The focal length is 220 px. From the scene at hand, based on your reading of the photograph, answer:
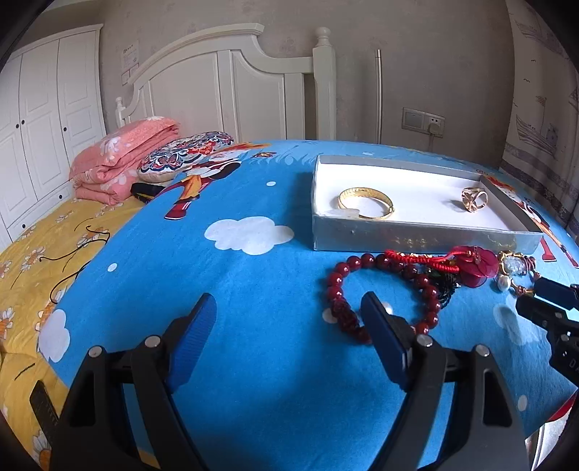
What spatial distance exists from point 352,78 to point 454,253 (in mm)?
830

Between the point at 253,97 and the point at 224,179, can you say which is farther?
the point at 253,97

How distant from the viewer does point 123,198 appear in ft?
2.479

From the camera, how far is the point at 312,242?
196 millimetres

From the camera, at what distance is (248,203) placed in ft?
0.869

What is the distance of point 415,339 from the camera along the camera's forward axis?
69mm

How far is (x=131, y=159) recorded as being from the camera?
2.555 ft

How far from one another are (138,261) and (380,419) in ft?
0.768

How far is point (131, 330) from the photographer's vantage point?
4.87 inches

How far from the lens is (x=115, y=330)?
121 mm

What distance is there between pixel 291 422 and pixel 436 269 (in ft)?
0.454

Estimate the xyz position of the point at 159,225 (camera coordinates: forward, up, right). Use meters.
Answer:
(0.239, 0.016, -0.156)

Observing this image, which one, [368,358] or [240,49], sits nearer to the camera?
[368,358]

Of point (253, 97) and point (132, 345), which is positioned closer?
point (132, 345)

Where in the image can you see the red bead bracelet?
(384,290)

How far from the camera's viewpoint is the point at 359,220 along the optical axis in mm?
161

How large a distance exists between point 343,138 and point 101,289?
909 mm

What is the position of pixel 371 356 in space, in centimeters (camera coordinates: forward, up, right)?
(10.9, -6.8, 4.7)
